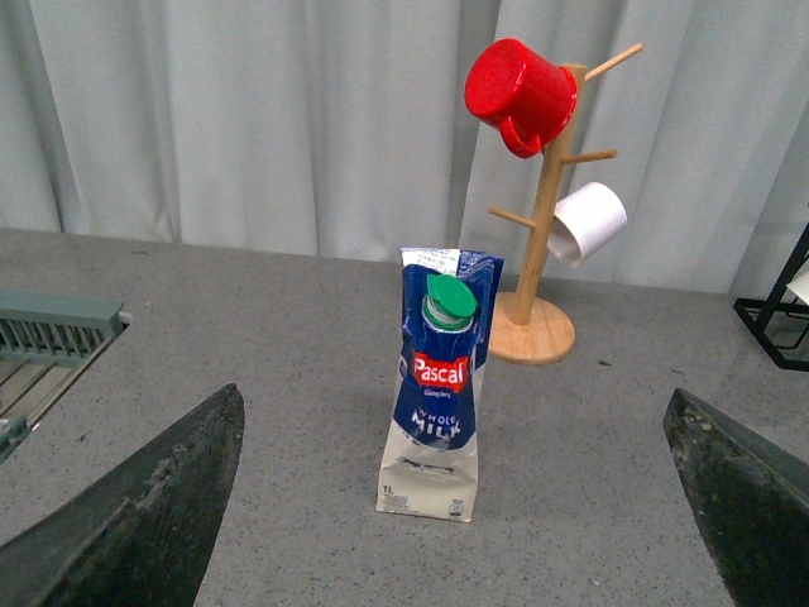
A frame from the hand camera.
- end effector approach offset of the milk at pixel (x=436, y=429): 15.1 cm
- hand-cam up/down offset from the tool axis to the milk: 14.8 cm down
